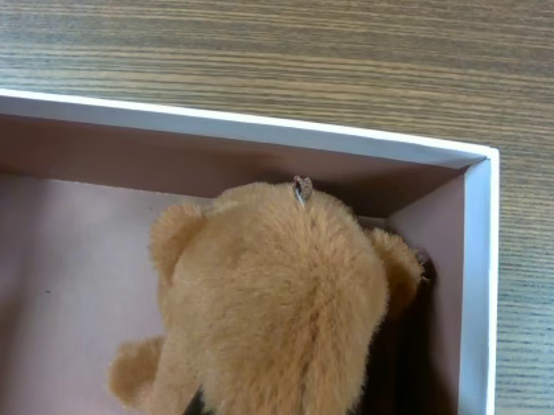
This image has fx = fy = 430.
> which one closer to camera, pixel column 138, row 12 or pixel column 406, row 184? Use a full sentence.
Weighing pixel column 138, row 12 against pixel column 406, row 184 for camera distance, the nearer is pixel column 406, row 184.
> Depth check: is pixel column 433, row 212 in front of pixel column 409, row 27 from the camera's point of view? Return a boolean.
true
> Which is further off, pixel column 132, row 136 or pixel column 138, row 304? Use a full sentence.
Of pixel column 132, row 136 and pixel column 138, row 304, the camera is farther from pixel column 138, row 304.
